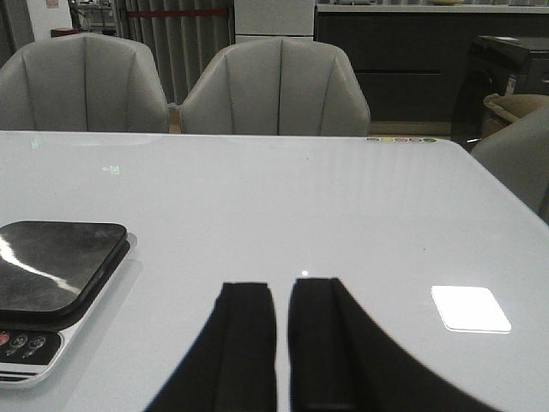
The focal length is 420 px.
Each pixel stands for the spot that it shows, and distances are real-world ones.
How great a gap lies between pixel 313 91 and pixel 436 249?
704mm

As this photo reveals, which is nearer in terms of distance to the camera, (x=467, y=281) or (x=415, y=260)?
(x=467, y=281)

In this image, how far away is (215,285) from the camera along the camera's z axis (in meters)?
0.423

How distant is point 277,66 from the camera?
3.731ft

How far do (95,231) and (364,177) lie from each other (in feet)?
1.353

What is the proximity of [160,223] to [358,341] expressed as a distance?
0.482 m

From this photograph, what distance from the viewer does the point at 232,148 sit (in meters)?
0.802

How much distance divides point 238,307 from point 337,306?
2.4 cm

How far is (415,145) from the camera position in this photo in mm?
816

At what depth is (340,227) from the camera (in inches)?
20.97

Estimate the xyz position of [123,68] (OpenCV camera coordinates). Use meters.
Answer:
(-0.390, -0.334, 1.115)

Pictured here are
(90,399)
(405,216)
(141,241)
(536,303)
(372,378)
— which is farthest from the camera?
(405,216)

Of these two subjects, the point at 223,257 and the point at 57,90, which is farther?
the point at 57,90

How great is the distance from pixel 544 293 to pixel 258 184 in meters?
0.389

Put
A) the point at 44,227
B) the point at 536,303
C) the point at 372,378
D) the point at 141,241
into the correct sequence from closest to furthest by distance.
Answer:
the point at 372,378 → the point at 536,303 → the point at 44,227 → the point at 141,241

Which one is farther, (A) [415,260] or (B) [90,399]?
(A) [415,260]

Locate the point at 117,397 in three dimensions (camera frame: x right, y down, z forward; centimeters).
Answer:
(-11.1, 14.4, 30.5)

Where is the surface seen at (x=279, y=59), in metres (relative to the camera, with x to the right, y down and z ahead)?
(0.019, -0.365, 1.136)

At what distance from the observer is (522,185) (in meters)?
0.745

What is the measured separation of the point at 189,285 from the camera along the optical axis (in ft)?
1.386

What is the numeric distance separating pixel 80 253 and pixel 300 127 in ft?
2.654

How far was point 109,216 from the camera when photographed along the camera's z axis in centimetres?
55.4

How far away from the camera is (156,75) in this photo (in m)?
1.104
